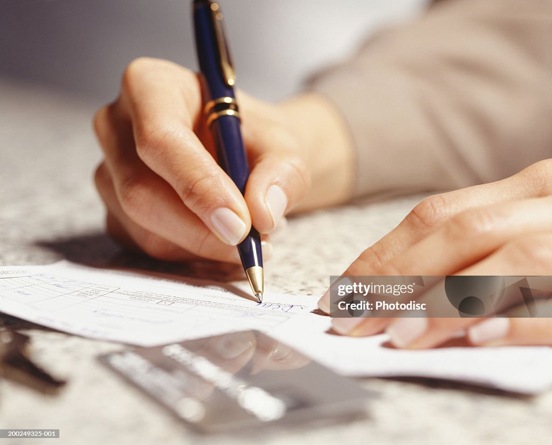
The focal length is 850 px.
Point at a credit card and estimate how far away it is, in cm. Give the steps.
Location: (237, 381)
Opposite edges: (98, 357), (370, 397)
Span in pixels = sqrt((370 - 98)^2 + (397 - 357)^2) = 275 px
Actual span ≈ 8.8 cm
Distance = focal length * actual span / span in pixels = 850 * 8.8 / 275 = 27.2 cm
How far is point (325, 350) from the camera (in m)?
0.292
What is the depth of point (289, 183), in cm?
37.9
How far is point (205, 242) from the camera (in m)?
0.384
